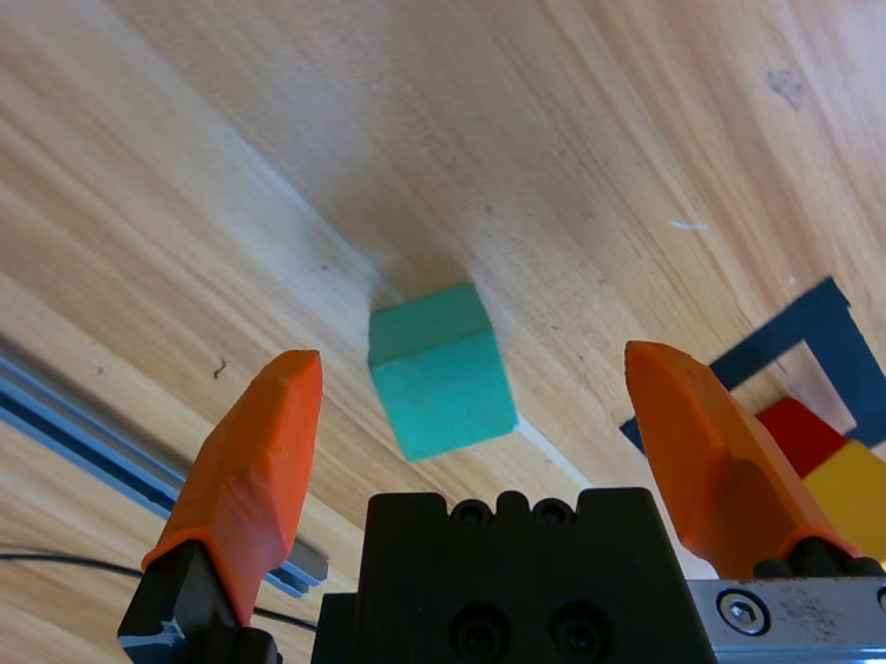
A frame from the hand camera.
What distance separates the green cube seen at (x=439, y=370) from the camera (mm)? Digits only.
169
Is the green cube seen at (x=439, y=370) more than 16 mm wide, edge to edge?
yep
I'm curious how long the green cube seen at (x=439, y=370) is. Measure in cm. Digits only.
5.6
